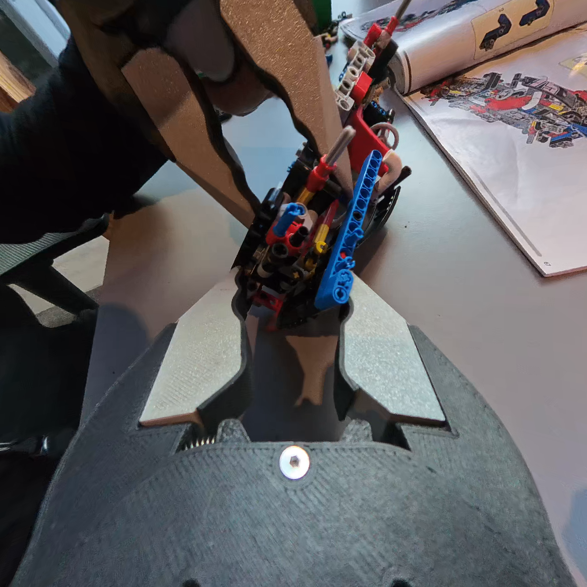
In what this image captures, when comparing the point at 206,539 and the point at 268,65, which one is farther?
the point at 268,65

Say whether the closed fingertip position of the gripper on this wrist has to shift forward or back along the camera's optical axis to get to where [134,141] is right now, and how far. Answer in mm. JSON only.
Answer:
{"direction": "forward", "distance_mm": 81}

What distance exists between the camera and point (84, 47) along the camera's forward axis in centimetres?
10.8

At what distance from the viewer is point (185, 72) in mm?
107

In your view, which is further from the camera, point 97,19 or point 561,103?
point 561,103

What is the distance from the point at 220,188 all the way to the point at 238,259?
1.43 inches

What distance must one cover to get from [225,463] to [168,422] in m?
0.021

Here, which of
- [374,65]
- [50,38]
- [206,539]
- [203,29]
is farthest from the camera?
[50,38]

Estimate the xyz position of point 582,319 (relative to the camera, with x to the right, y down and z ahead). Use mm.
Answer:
(160, 15, 136)

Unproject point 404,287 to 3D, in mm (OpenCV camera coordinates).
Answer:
(77, -4, 172)

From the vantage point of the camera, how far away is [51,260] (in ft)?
1.266

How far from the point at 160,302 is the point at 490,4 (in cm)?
42.3

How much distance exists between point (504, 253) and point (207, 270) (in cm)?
23.2

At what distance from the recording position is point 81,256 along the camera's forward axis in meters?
1.542

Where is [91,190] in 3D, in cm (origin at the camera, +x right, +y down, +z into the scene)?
(-21.5, -11.0, 26.2)

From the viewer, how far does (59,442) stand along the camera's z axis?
0.221m

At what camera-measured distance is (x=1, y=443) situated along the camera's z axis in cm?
19.1

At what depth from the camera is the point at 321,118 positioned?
0.350ft

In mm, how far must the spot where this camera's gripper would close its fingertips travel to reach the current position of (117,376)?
170

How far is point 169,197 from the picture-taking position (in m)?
0.305

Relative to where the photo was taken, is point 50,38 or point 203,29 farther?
point 50,38

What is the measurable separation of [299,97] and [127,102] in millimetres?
80

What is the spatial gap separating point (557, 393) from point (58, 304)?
2.124 feet

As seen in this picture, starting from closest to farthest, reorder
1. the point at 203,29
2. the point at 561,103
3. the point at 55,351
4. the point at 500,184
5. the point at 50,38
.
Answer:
the point at 203,29, the point at 500,184, the point at 561,103, the point at 55,351, the point at 50,38

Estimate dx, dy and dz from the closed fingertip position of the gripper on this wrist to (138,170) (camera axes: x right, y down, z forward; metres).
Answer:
(-0.166, -0.118, 0.112)

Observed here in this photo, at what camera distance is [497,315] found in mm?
149

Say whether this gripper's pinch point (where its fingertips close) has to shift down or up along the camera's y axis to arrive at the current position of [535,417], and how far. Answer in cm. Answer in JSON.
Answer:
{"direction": "down", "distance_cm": 7.6}
